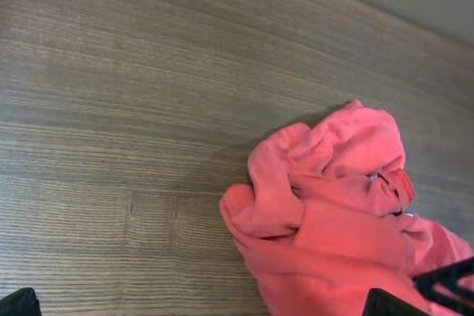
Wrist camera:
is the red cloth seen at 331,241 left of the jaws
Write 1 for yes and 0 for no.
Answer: 0
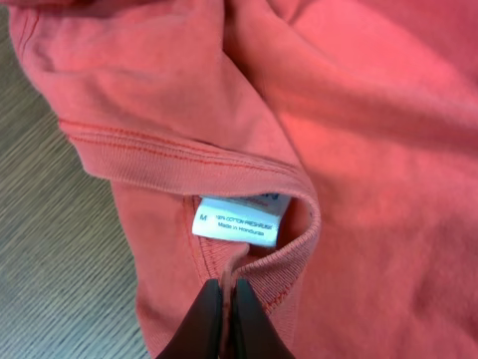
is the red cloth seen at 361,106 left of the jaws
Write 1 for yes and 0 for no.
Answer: 0
